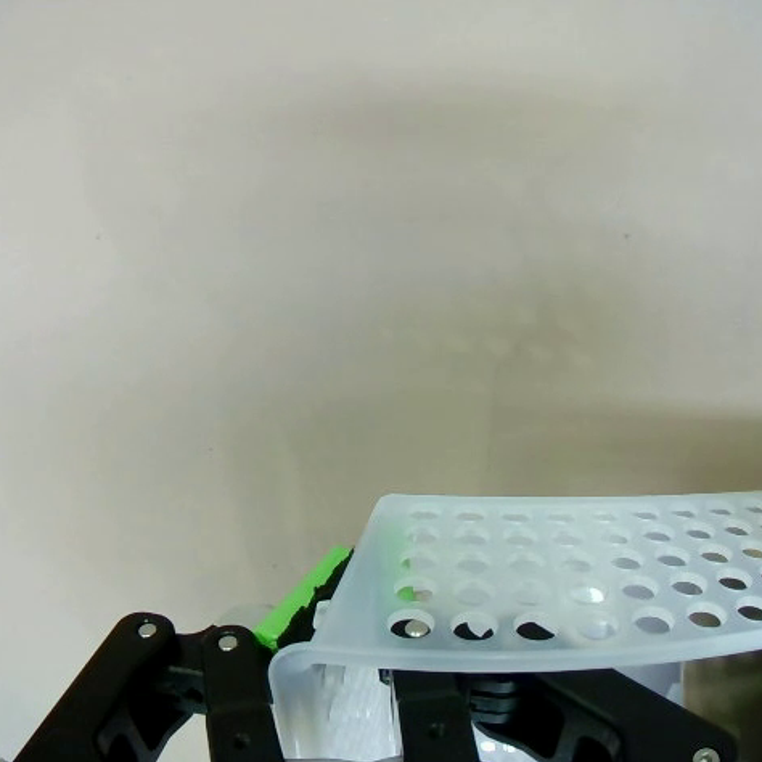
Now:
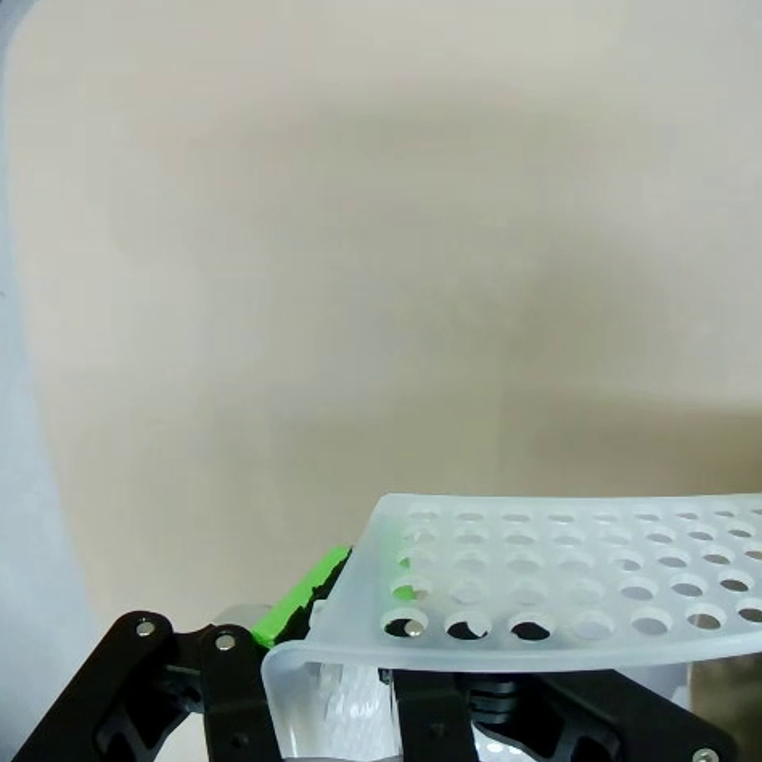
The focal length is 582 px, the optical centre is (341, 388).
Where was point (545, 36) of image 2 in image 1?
out of view
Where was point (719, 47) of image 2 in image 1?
[17, 104]
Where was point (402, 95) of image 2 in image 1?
out of view
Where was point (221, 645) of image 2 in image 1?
on the gripper
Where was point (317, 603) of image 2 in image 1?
on the gripper
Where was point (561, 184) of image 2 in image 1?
out of view
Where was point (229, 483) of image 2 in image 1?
out of view
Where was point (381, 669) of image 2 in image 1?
on the gripper
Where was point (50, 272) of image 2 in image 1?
out of view
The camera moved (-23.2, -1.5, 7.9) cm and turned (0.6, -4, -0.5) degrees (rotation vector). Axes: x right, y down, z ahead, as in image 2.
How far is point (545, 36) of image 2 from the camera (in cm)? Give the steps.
Same point in image 1: out of view, so can't triangulate
Depth by eye ≈ 14.5 cm
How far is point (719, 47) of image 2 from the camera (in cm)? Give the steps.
Same point in image 1: (17, 104)
Lens distortion: too large to triangulate
Depth by eye ≈ 12.5 cm
